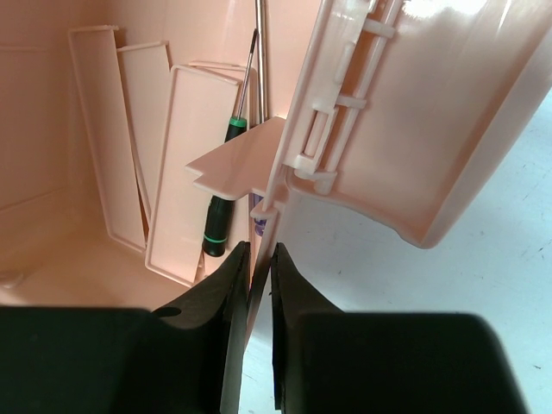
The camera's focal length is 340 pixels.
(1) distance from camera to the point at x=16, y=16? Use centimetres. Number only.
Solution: 20.5
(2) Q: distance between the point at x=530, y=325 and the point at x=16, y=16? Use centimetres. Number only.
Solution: 37.3
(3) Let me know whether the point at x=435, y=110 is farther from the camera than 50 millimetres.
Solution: yes
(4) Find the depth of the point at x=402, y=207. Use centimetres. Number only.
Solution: 10.2
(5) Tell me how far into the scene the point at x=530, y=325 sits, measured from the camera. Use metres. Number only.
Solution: 0.211
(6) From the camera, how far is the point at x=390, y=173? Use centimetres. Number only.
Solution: 10.2
